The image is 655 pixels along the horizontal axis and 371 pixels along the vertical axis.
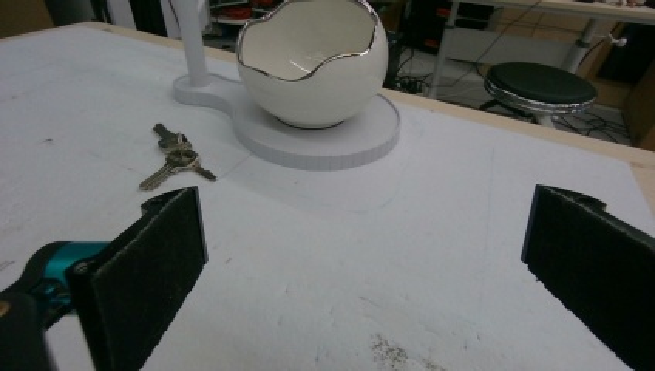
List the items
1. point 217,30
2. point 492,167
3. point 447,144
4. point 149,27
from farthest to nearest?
point 217,30
point 149,27
point 447,144
point 492,167

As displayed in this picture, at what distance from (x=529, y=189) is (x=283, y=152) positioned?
0.211 m

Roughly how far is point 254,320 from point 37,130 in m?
0.287

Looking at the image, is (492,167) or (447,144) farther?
(447,144)

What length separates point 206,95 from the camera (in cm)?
35.4

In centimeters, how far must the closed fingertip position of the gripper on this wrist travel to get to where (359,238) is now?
12.0

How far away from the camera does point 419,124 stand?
360mm

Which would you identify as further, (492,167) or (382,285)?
(492,167)

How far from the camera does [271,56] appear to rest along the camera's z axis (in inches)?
12.93

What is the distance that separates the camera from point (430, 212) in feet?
0.832

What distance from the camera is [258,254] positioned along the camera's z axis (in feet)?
0.699

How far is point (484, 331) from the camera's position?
0.182 m

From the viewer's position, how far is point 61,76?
39.7 centimetres

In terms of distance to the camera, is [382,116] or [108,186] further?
[382,116]

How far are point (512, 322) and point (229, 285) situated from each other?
0.531 feet

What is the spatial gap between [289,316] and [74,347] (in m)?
0.106

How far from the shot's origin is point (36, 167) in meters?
0.264

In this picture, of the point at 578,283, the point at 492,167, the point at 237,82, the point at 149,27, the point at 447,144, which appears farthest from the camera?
the point at 149,27

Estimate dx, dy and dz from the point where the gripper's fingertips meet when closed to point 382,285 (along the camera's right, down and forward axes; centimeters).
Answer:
(2.4, 5.1, 8.8)

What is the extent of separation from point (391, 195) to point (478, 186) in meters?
0.078

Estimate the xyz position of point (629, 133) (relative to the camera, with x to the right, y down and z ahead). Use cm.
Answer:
(160.8, -27.8, 176.5)

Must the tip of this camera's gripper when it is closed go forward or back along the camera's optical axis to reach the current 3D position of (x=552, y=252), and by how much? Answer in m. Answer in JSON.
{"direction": "back", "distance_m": 0.029}

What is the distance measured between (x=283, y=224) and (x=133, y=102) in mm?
245

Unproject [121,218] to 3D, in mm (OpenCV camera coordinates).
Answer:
(-141, 22, 228)

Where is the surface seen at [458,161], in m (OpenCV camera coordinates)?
(0.121, -0.023, 0.309)

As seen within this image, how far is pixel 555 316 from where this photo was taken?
0.192 m

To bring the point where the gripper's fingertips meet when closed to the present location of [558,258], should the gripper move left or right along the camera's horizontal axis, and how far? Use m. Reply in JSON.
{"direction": "right", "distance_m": 0.048}
